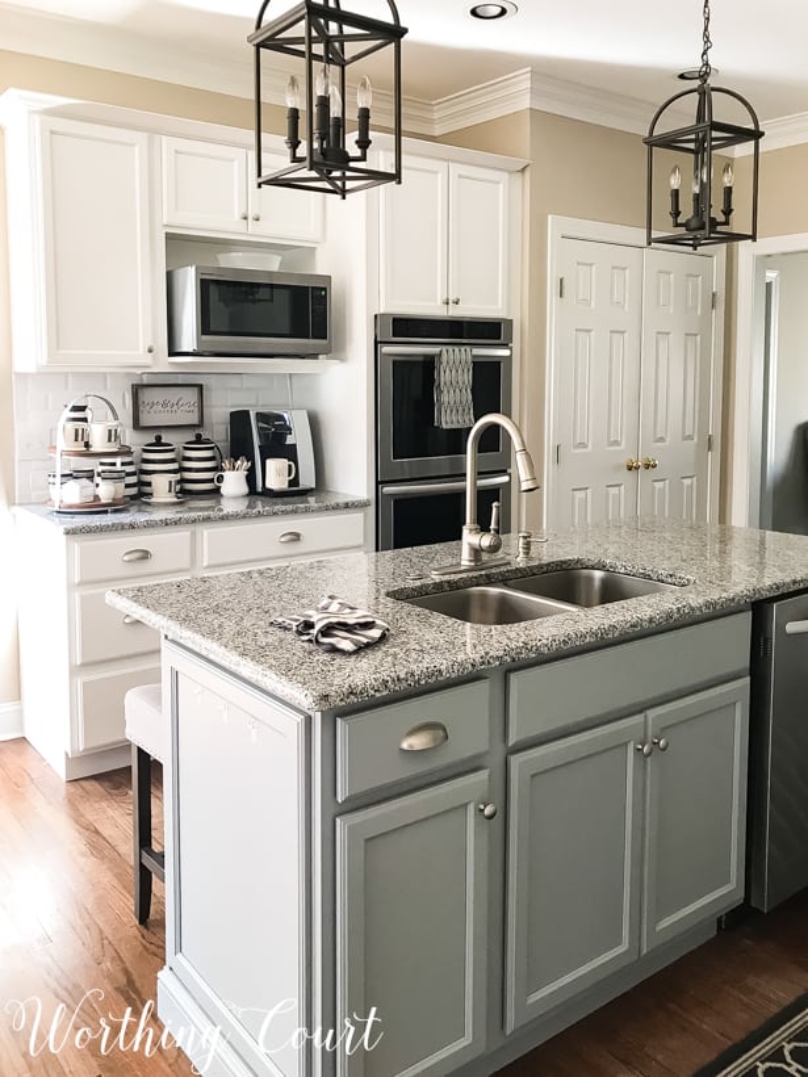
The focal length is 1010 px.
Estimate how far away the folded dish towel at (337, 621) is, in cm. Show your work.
Endpoints: (271, 624), (389, 629)
Physical size ≈ 22.5 cm
Apparent size = √((389 − 271)² + (629 − 624)²) = 118 px
Depth = focal length × physical size / apparent size = 1010 × 22.5 / 118 = 192.6 cm
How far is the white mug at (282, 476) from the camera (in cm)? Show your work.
Endpoints: (280, 458), (280, 491)
Physical size ≈ 14.0 cm
Apparent size = 491 − 458 = 33 px
Depth = focal length × physical size / apparent size = 1010 × 14.0 / 33 = 428.5 cm
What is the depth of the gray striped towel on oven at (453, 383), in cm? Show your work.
Endpoints: (452, 346), (454, 430)
Physical size ≈ 35.6 cm
Apparent size = √((454 − 452)² + (430 − 346)²) = 84 px
Depth = focal length × physical size / apparent size = 1010 × 35.6 / 84 = 428.0 cm
